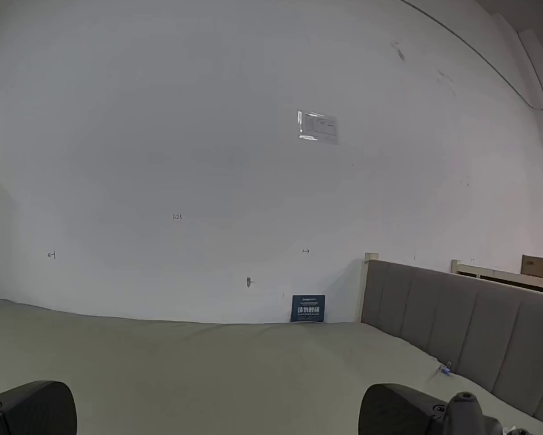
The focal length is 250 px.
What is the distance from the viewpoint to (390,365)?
0.648 metres

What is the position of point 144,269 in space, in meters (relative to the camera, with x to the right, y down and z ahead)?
(-0.560, 0.222, 1.011)

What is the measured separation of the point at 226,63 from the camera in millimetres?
1199

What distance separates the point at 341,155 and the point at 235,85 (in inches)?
25.43

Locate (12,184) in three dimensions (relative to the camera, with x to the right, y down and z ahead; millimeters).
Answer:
(-1322, -255, 848)

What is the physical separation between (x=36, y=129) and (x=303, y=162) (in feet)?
4.680

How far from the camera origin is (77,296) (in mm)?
906

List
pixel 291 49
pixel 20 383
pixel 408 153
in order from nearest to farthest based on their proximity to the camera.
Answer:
pixel 20 383 < pixel 291 49 < pixel 408 153

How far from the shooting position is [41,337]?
1.794 ft

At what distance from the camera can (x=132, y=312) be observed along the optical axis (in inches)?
38.37

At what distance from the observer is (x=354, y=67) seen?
1.411m

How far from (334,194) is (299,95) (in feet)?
1.808

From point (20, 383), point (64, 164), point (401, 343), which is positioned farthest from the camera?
point (64, 164)

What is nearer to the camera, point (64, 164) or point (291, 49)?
point (64, 164)

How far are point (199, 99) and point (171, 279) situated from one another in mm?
876

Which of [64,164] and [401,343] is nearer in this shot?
[401,343]

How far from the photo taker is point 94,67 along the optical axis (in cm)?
101.3

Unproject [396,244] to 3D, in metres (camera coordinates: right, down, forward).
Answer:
(0.730, 0.127, 1.374)

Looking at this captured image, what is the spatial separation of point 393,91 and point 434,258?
42.87 inches

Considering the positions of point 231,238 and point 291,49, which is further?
point 291,49

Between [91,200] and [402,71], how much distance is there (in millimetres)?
2109

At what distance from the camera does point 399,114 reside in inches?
57.83

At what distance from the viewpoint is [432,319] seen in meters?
0.727
